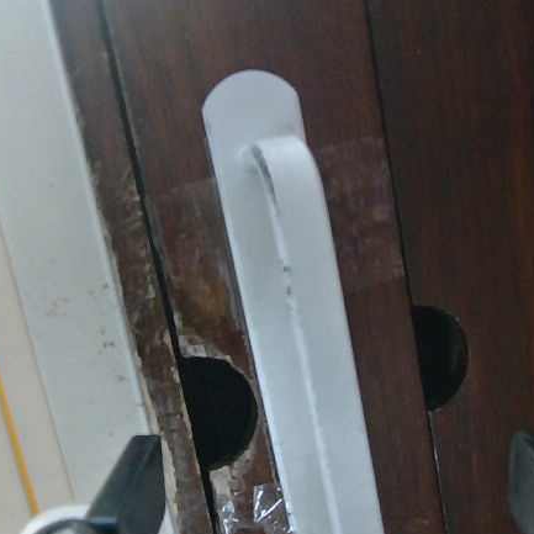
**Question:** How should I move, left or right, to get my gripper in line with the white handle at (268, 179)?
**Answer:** Left.

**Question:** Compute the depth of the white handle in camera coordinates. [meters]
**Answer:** 0.148 metres.

